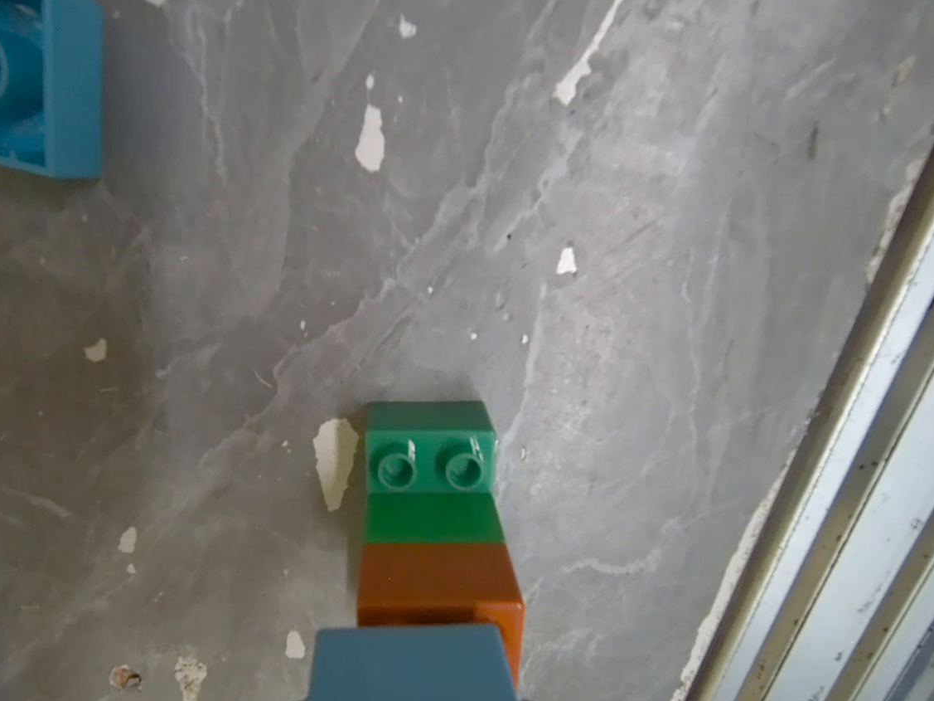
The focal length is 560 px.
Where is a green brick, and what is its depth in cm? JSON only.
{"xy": [429, 442], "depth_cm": 13.1}
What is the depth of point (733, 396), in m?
0.149
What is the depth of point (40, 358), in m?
0.145
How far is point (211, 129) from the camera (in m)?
0.126
